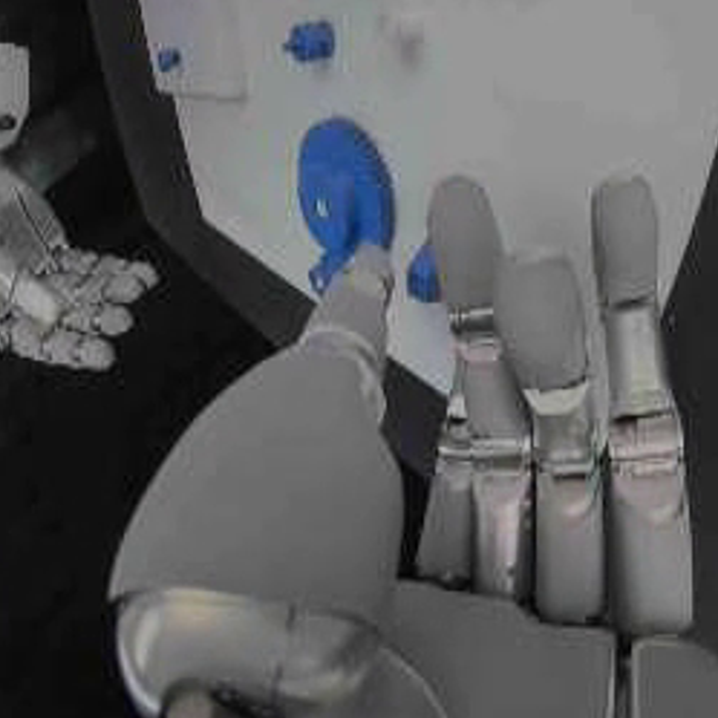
[request] What's the depth to pixel (399, 180) in inches? A rough figure will do. Just the number.
[reply] 7
[request] What's the camera's distance to pixel (422, 87) in inches? A rough figure will do. Just the number.
[reply] 6
[request] Estimate how far from the lens pixel (396, 232) is. Use inches. A rough figure will do. Just the number.
[reply] 7
